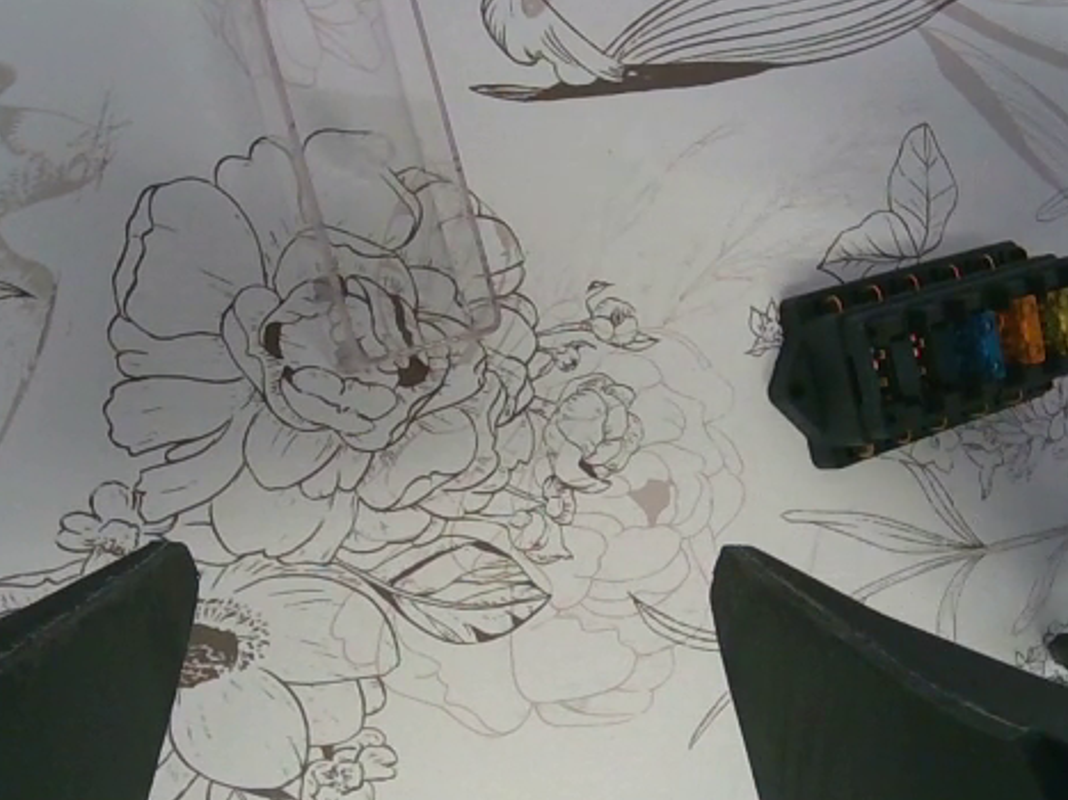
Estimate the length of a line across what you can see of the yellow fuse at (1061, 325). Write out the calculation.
Real span ≈ 1.9 cm
Edge pixels: (1056, 292), (1066, 355)
Span in the image = √((1066 − 1056)² + (355 − 292)²) = 64 px
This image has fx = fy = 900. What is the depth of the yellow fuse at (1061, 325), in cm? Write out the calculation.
Depth = focal length × real span / span in the image = 900 × 1.9 / 64 = 26.7 cm
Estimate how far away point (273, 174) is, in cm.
21.4
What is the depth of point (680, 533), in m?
0.254
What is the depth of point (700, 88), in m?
0.256
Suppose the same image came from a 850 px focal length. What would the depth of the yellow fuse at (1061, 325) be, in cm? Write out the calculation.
Depth = focal length × real span / span in the image = 850 × 1.9 / 64 = 25.2 cm
